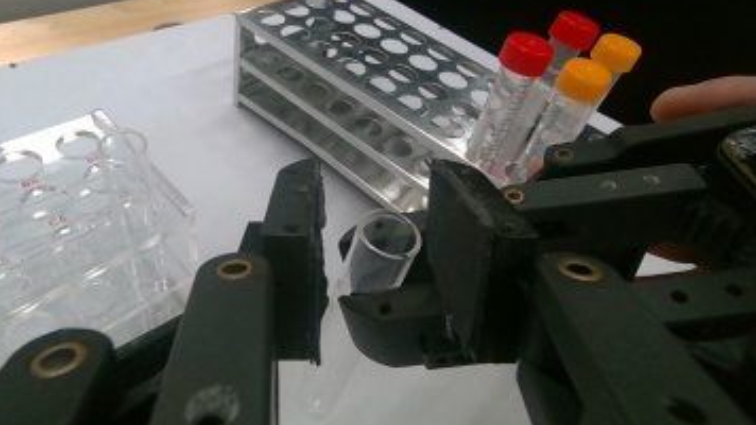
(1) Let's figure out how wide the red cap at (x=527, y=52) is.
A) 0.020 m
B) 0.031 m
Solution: A)
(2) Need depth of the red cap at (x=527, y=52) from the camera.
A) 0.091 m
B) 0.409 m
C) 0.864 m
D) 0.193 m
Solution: D)
